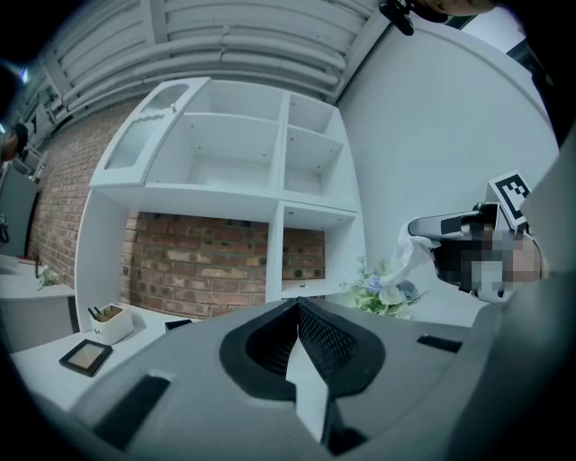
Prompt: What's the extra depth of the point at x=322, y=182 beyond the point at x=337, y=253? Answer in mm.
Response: approximately 152 millimetres

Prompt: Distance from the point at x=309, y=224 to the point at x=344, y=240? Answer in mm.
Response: approximately 148 millimetres

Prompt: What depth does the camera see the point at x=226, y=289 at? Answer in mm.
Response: approximately 526 millimetres

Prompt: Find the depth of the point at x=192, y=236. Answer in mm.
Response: approximately 526 millimetres

